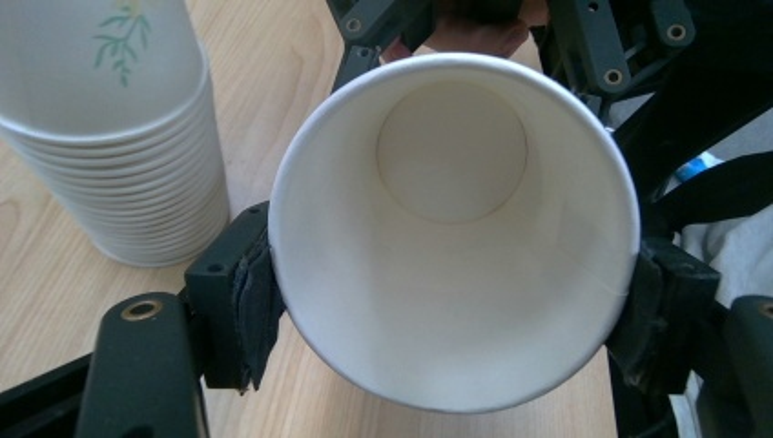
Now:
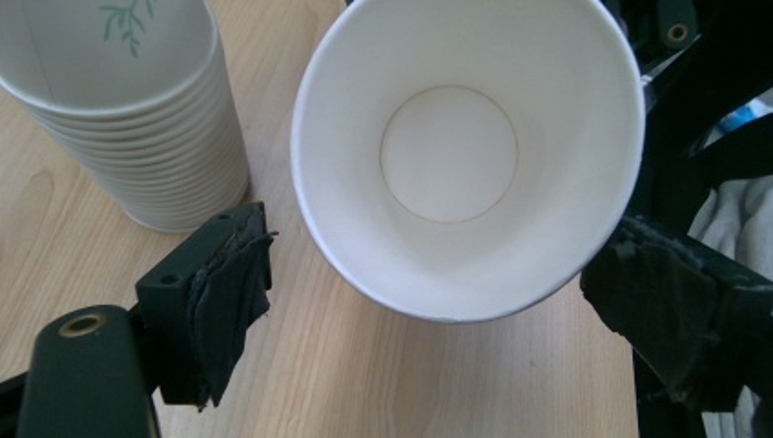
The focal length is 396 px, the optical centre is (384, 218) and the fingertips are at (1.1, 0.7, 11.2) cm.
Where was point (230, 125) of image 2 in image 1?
[213, 158]
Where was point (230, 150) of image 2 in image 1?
[211, 184]
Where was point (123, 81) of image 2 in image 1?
[108, 109]
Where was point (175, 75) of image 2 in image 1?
[163, 106]
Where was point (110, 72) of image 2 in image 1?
[96, 99]
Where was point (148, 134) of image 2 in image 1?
[129, 163]
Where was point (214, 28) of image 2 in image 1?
[204, 63]
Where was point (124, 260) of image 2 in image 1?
[90, 294]
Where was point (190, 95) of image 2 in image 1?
[176, 127]
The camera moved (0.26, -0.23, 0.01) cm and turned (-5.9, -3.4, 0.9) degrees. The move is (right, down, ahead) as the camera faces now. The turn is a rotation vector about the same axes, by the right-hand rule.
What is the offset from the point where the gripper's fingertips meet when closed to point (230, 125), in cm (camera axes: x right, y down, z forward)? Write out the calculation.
Same point in image 1: (213, 158)
Lens distortion: small
Corrected for the turn = (213, 158) rotated by (5.9, 3.4, -0.9) degrees = (236, 120)
Parallax in x = 236 − 230 = 6 px, too small to triangulate
Estimated depth ≈ 17.6 cm
Right of the camera = (x − centre x) × depth / focal length = (230 − 384) × 17.6 / 396 = -6.8 cm
Down from the camera = (y − centre y) × depth / focal length = (125 − 218) × 17.6 / 396 = -4.1 cm
From the fingertips = (right, down, depth) − fingertips = (-6.8, -4.1, 17.6) − (1.1, 0.7, 11.2) = (-7.9, -4.8, 6.4) cm
Between the fingers? no
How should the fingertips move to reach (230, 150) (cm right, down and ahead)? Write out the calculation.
Same point in image 1: (211, 184)
Lens distortion: small
Corrected for the turn = (211, 184) rotated by (5.9, 3.4, -0.9) degrees = (235, 146)
Parallax in x = 235 − 230 = 5 px, too small to triangulate
Estimated depth ≈ 18.5 cm
Right of the camera = (x − centre x) × depth / focal length = (230 − 384) × 18.5 / 396 = -7.2 cm
Down from the camera = (y − centre y) × depth / focal length = (150 − 218) × 18.5 / 396 = -3.2 cm
From the fingertips = (right, down, depth) − fingertips = (-7.2, -3.2, 18.5) − (1.1, 0.7, 11.2) = (-8.3, -3.9, 7.3) cm
Between the fingers? no
